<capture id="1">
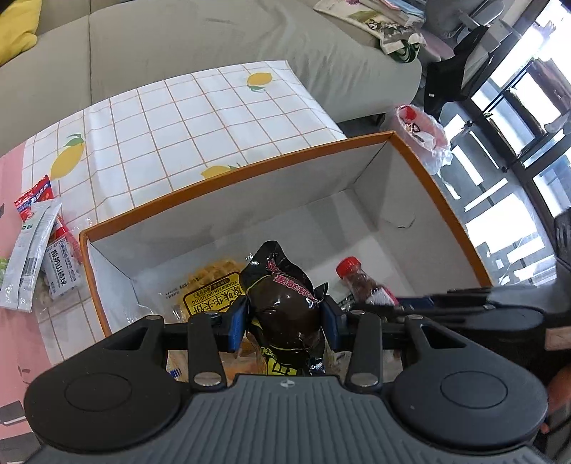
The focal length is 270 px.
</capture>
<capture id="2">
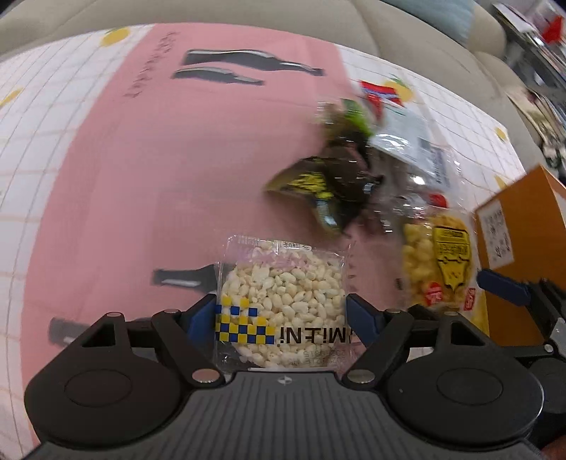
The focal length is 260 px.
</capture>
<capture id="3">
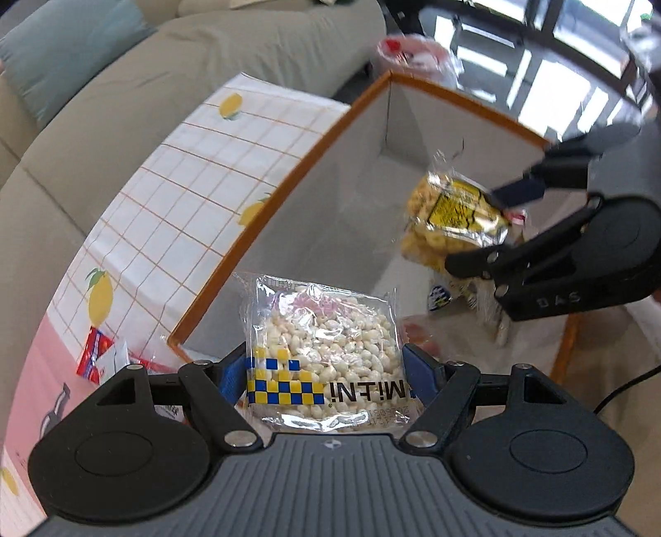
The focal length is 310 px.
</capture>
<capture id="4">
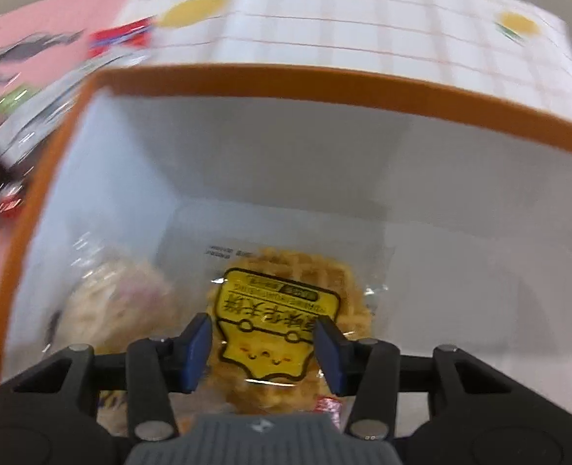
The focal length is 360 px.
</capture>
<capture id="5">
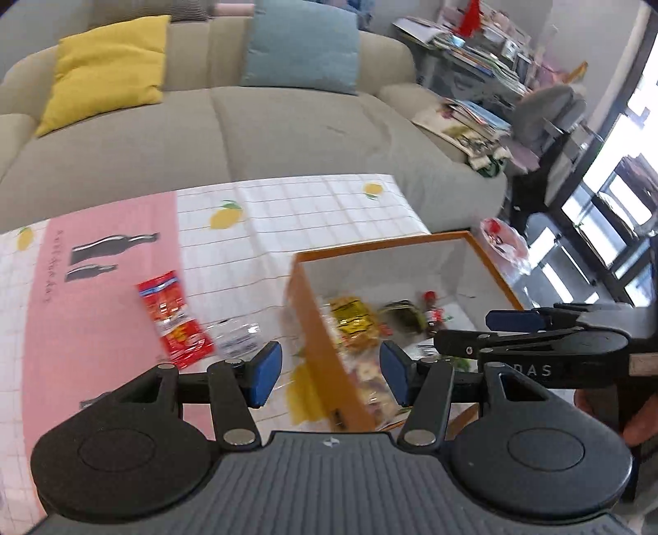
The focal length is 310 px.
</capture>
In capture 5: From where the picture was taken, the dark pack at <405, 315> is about 43.8 cm away.
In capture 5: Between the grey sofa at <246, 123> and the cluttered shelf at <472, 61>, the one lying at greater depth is the cluttered shelf.
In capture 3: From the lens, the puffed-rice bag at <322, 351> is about 13.1 cm away.
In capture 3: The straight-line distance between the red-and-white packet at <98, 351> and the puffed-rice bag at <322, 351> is 30.3 cm.
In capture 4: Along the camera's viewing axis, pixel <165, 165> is 18.8 cm out.
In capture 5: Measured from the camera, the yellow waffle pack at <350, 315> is 42.2 cm away.
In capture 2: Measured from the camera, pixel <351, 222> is 19.4 cm away.
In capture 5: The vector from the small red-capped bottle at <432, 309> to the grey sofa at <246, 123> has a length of 68.6 cm.
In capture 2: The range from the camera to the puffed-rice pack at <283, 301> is 13.2 cm.
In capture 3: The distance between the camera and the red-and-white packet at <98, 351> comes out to 27.0 cm.
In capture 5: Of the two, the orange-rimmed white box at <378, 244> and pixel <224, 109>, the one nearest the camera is the orange-rimmed white box at <378, 244>.
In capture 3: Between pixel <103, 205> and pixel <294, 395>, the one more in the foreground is pixel <294, 395>.
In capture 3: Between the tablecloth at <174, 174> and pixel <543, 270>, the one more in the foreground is pixel <543, 270>.
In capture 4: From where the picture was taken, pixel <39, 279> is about 10.9 cm away.
